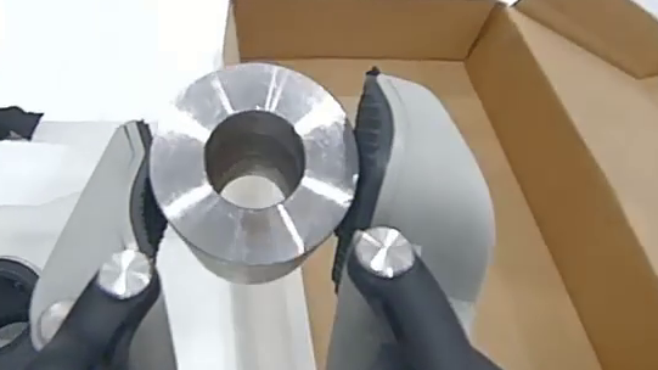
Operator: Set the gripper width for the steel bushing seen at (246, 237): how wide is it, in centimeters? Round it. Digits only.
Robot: 4
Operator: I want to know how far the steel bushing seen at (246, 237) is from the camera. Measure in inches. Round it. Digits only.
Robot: 4
